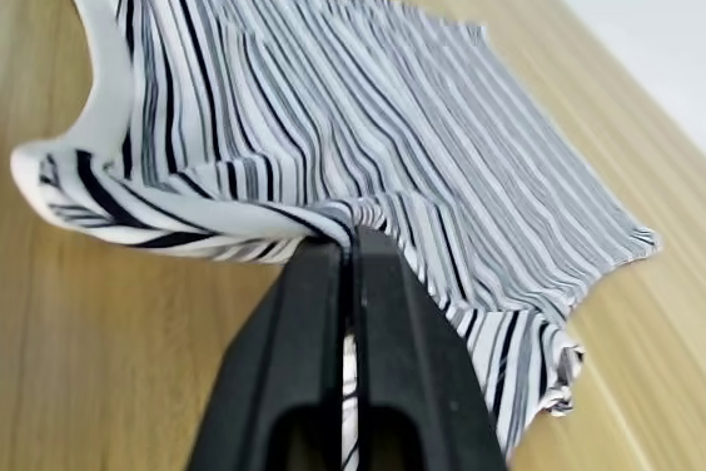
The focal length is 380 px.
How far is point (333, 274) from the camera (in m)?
0.07
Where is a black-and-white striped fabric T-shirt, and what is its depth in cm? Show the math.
Position in the image: (276, 104)
Edge pixels: (87, 31), (591, 285)
Size in the image = √((591 - 87)² + (285 - 31)²) = 564 px
Actual size ≈ 38.8 cm
Distance = focal length · actual size / size in the image = 380 · 38.8 / 564 = 26.1 cm
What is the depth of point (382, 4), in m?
0.39
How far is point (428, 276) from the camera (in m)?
0.22
